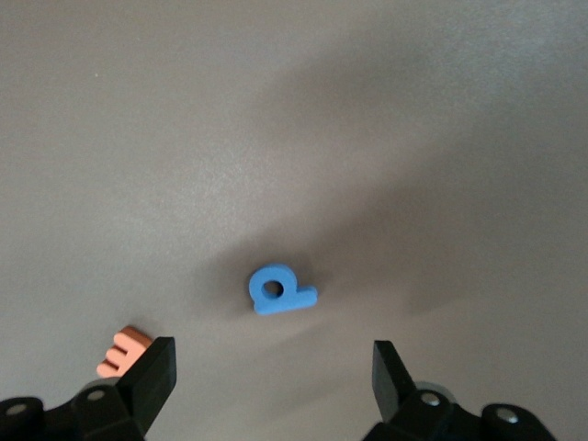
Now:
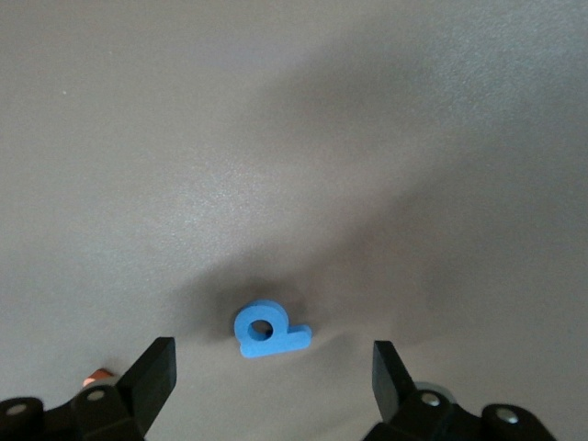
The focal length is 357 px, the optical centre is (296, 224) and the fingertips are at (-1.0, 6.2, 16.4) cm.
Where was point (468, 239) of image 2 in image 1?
[465, 212]
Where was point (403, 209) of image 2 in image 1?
[401, 182]
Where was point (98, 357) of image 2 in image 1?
[125, 316]
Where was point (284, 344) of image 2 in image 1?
[293, 303]
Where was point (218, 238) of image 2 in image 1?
[234, 207]
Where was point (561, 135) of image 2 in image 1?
[541, 116]
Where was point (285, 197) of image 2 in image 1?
[295, 171]
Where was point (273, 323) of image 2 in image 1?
[284, 283]
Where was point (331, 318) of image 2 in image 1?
[335, 280]
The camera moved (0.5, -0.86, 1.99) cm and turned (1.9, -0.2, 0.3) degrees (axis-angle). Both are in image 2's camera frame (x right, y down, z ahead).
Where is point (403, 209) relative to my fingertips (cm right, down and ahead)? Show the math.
Same point in image 1: (401, 182)
Lens distortion: small
Corrected for the turn = (401, 182) rotated by (-1.9, 0.2, -0.3) degrees = (402, 193)
Parallax in y = 193 - 209 = -16 px
Pixels from centre = 193 - 224 = -31 px
Depth = (focal length * move down - pixels from centre * move ahead) / parallax = (357 * (-0.86) - (-31) * 1.99) / (-16) = (-307.02 - (-61.69)) / (-16) = -245.33 / (-16) = 15.3 cm
Right of the camera = (x - centre x) * depth / focal length = (403 - 296) * 15.3 / 357 = 4.6 cm
Down from the camera = (y - centre y) * depth / focal length = (209 - 224) * 15.3 / 357 = -0.6 cm
Offset = (right, down, depth) - fingertips = (4.6, -0.6, 15.3) - (-1.0, 6.2, 16.4) = (5.6, -6.8, -1.1) cm
Is that point where the fingertips would close? no
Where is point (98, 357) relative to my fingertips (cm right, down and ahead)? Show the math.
Same point in image 1: (125, 316)
Lens distortion: small
Corrected for the turn = (125, 316) rotated by (-1.9, 0.2, -0.3) degrees = (125, 329)
Parallax in y = 329 - 357 = -28 px
Pixels from centre = 329 - 224 = 105 px
Depth = (focal length * move down - pixels from centre * move ahead) / parallax = (357 * (-0.86) - 105 * 1.99) / (-28) = (-307.02 - 208.95) / (-28) = -515.97 / (-28) = 18.4 cm
Right of the camera ≈ -10.3 cm
Down from the camera ≈ 7.0 cm
Offset = (right, down, depth) - fingertips = (-10.3, 7.0, 18.4) - (-1.0, 6.2, 16.4) = (-9.3, 0.8, 2.0) cm
Is that point where the fingertips would close? no
